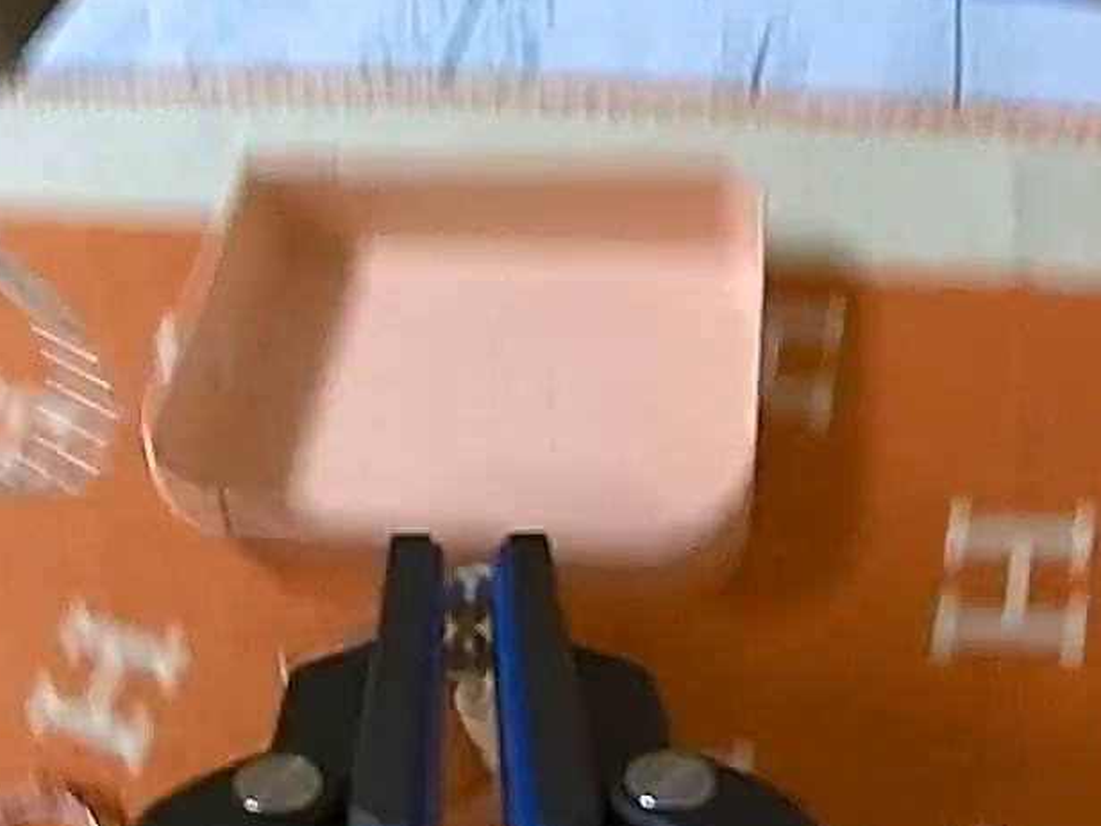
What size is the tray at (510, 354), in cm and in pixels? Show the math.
Actual size ≈ 18.4 cm
Opposite edges: (181, 345), (759, 368)
Apparent size = √((759 − 181)² + (368 − 345)²) = 578 px
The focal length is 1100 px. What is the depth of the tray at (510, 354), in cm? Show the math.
Distance = focal length × actual size ÷ apparent size = 1100 × 18.4 ÷ 578 = 35.0 cm
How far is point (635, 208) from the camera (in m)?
0.36
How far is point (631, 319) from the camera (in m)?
0.36
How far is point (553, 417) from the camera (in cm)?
34.4
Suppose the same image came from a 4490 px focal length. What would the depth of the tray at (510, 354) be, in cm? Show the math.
Distance = focal length × actual size ÷ apparent size = 4490 × 18.4 ÷ 578 = 142.9 cm
